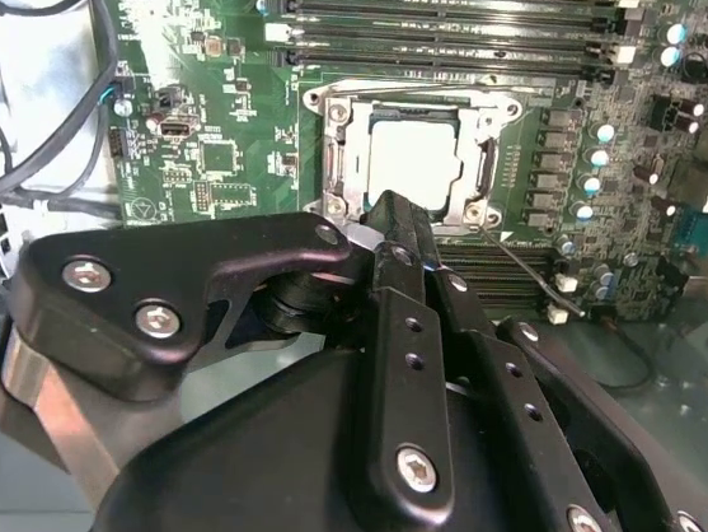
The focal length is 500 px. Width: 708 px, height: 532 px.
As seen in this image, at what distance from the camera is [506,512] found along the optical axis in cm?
7.2

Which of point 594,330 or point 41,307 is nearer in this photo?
point 41,307

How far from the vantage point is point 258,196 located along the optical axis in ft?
0.843

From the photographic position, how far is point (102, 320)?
6.6 centimetres

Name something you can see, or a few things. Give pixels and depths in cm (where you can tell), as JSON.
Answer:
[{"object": "green motherboard", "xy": [212, 138], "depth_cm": 24.2}, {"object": "thin wire lever", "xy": [530, 271]}]

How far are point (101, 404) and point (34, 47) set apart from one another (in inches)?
9.21

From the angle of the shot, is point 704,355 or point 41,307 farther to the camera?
point 704,355

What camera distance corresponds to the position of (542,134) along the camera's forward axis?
24.1 cm

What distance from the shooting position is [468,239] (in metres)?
0.270

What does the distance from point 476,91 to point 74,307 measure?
21.1cm

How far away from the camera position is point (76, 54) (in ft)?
0.766

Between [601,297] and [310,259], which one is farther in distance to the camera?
[601,297]

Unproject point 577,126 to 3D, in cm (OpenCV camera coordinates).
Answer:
(11.0, -6.9, 24.3)

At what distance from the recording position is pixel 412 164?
242 millimetres

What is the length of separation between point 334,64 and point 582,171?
0.136 metres

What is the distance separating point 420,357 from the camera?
0.085 meters

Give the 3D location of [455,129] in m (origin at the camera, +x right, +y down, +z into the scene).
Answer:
(0.048, -0.065, 0.236)

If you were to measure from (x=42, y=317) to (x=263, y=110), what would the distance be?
0.189 m
